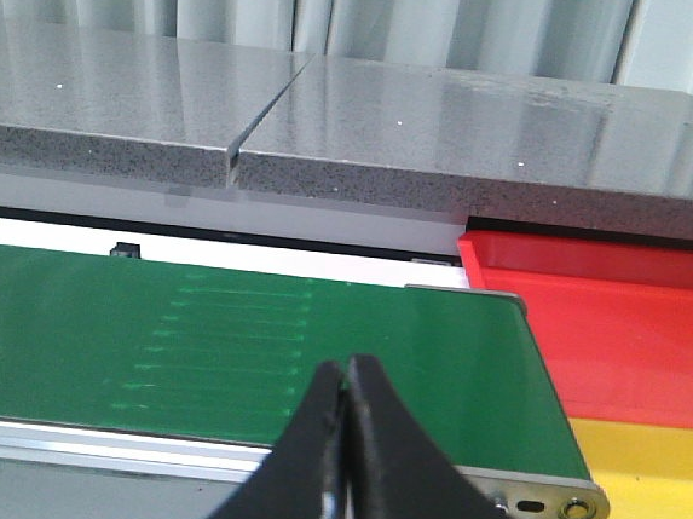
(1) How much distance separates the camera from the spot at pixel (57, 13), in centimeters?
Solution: It's 112.3 cm away.
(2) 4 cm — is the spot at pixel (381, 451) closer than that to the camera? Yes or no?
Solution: no
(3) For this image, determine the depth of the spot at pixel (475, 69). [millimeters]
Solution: The camera is 1112 mm from the spot at pixel (475, 69).
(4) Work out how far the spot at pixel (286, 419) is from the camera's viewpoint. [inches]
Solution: Around 10.6 in.
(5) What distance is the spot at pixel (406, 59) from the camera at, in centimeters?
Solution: I'd say 110.1 cm.
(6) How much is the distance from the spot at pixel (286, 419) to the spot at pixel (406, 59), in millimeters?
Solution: Roughly 953 mm in a straight line.
